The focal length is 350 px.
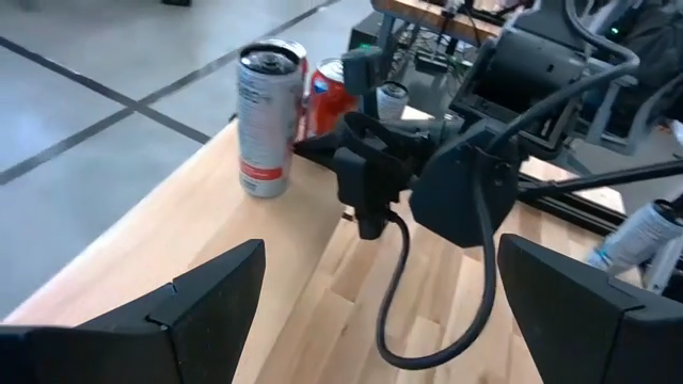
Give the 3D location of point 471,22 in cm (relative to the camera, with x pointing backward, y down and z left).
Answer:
(-146.5, -73.4, -54.4)

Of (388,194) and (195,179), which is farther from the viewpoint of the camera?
(195,179)

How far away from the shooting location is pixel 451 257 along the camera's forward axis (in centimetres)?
57.7

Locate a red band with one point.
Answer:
(261, 172)

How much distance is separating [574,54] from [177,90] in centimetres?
227.8

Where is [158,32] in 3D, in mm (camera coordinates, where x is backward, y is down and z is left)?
(-2539, -1203, 1372)

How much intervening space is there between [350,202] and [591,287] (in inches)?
8.62

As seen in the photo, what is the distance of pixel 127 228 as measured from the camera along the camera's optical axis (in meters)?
0.336

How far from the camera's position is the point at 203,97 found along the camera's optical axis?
2112 mm

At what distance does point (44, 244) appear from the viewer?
131.6cm

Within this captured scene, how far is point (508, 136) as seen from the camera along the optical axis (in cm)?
19.6

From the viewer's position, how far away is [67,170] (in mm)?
1565

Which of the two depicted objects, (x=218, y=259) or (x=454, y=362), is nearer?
(x=218, y=259)

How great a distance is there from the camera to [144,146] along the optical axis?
1.752 metres

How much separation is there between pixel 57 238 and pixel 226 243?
1.421 m

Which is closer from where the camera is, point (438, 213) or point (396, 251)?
point (438, 213)

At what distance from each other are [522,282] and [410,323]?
0.425 m

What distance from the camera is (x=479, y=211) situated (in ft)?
0.678
